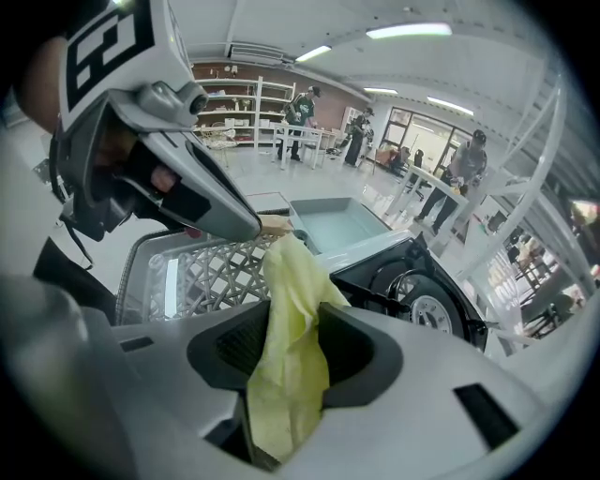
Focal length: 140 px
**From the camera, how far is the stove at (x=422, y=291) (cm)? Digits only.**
13.5

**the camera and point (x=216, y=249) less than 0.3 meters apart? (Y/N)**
Y

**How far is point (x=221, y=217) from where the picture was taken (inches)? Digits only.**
3.4

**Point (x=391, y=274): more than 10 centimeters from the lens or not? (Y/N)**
Y

